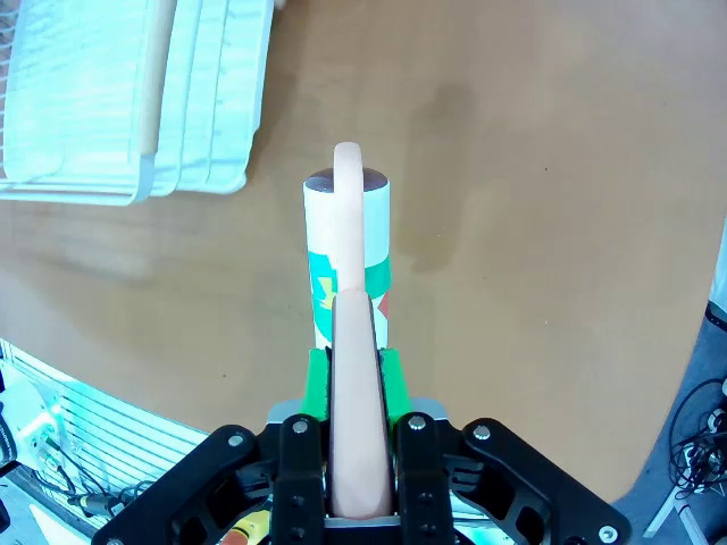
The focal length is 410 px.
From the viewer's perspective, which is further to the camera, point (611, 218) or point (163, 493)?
point (611, 218)

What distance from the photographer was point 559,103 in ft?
0.943

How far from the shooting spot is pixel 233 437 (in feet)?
0.331

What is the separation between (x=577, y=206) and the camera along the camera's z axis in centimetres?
30.2

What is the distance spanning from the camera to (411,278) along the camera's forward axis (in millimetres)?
342

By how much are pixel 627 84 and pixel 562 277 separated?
180mm

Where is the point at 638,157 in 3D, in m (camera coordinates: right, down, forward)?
(0.231, -0.103, 0.281)

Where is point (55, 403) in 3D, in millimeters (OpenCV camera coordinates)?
(-608, 243, 619)

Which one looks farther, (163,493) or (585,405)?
(585,405)

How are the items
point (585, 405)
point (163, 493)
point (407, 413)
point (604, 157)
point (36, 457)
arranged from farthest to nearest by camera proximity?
point (36, 457) > point (585, 405) > point (604, 157) > point (407, 413) > point (163, 493)

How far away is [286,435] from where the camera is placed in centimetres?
10.2

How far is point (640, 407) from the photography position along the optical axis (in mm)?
322

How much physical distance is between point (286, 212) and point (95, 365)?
13.59 inches

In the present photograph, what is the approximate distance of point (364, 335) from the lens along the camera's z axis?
0.484ft

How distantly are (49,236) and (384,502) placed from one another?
54.9 centimetres

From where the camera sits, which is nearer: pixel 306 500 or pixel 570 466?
pixel 306 500

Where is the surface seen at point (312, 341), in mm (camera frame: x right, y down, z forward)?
(-47, 56, 372)

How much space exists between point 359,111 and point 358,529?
313 mm

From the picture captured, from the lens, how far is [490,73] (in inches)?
11.56

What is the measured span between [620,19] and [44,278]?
72.5 cm

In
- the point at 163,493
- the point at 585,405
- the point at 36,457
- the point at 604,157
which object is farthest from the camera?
the point at 36,457

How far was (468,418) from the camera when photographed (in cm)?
35.8

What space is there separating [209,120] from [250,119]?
3.5 cm
